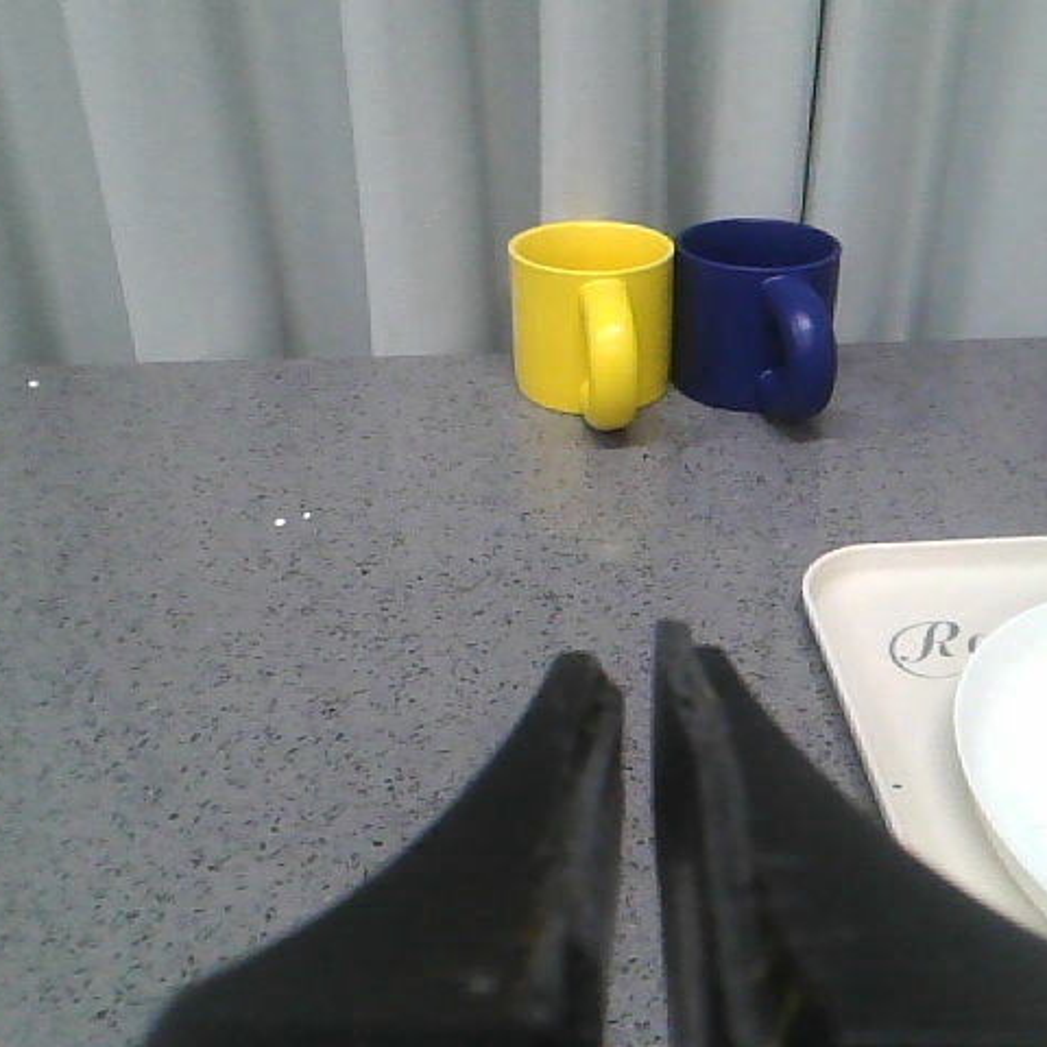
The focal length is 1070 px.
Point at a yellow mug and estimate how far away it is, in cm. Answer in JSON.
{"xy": [592, 282], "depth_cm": 53.2}
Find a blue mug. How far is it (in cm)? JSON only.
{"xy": [755, 278], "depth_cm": 53.6}
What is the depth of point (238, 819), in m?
0.332
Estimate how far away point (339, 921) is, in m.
0.066
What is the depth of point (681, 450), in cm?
54.1
